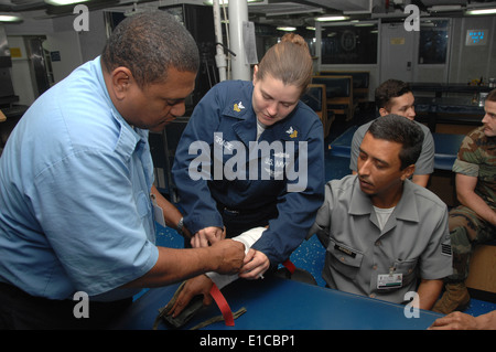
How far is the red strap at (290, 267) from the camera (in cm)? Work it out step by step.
Edges: (285, 261), (294, 271)
Physical size ~ 5.6 cm
Size in the image = sqrt((294 - 285)**2 + (271 - 261)**2) = 13 px
Focal length ~ 370 px
Depth = focal length * physical size / size in the image = 370 * 5.6 / 13 = 159.4 cm
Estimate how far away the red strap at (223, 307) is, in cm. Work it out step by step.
Edges: (212, 285), (233, 326)
Physical size ~ 13.7 cm
Size in the image = sqrt((233 - 212)**2 + (326 - 285)**2) = 46 px
Depth = focal length * physical size / size in the image = 370 * 13.7 / 46 = 110.2 cm
